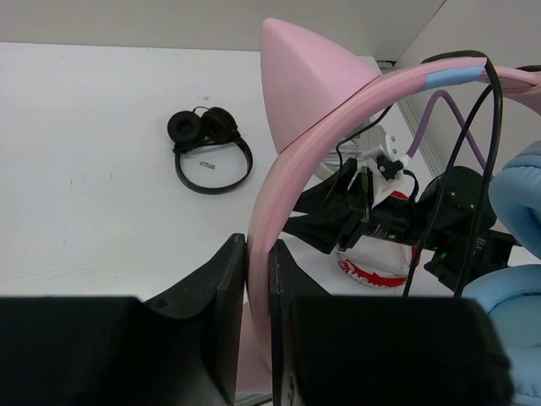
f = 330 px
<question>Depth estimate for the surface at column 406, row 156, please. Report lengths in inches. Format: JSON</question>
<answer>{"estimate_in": 13.7}</answer>
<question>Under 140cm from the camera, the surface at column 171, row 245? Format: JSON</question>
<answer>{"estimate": true}</answer>
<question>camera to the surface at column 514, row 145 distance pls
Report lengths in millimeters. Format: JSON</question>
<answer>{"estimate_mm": 723}</answer>
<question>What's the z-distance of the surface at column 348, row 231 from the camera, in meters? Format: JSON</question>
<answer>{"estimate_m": 0.390}</answer>
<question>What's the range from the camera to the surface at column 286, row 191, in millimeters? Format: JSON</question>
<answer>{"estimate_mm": 118}</answer>
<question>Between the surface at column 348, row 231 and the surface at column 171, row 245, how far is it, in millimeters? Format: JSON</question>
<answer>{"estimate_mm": 319}</answer>
